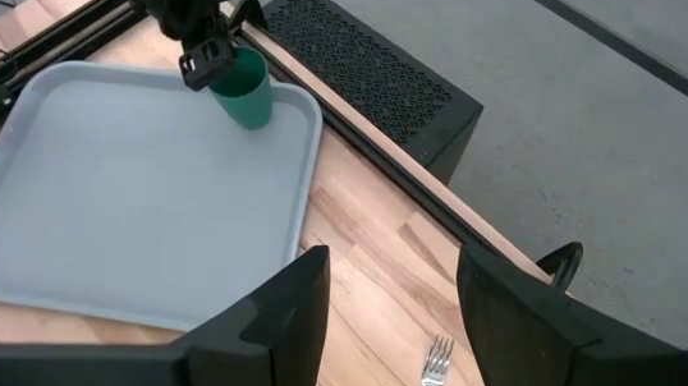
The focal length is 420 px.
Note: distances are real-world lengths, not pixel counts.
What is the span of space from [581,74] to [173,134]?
5.488ft

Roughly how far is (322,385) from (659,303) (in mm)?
1348

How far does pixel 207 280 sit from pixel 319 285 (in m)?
0.481

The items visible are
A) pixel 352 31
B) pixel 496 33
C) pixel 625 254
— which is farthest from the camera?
pixel 496 33

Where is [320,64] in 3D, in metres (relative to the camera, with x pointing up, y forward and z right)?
(0.310, 1.000, -0.057)

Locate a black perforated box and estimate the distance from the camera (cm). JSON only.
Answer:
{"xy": [363, 76], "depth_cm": 98.2}

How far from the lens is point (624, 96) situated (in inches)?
63.99

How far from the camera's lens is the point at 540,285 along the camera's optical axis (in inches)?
3.09

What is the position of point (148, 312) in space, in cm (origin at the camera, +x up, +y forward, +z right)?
(-14.8, 51.6, -24.1)

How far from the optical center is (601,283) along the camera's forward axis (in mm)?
1347

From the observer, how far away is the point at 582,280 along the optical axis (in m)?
1.353

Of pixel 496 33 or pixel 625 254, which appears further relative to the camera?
pixel 496 33

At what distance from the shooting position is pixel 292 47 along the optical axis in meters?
1.022

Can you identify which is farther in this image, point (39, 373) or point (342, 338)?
point (342, 338)

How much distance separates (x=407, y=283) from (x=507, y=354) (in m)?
0.453

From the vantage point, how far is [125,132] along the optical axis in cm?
61.9

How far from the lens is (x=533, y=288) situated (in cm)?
7.8

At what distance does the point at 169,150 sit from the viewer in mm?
605
